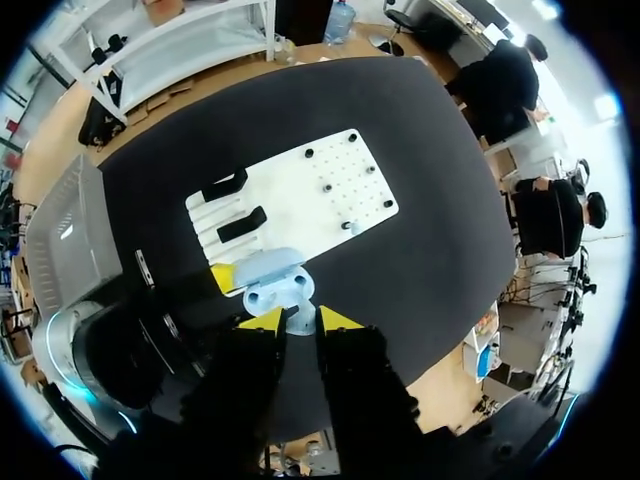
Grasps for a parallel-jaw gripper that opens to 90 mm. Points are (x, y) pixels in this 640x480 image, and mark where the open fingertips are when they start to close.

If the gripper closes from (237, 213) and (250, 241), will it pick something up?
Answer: Yes

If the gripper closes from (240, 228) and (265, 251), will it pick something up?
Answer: No

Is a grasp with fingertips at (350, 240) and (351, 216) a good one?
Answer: Yes

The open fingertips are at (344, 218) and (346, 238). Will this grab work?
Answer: Yes

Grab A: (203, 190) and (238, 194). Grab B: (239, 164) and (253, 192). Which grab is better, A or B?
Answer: B

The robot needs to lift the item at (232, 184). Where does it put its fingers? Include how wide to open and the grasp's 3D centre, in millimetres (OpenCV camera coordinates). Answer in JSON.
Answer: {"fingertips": [[221, 177], [233, 201]], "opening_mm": 42, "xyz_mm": [-112, -62, 277]}

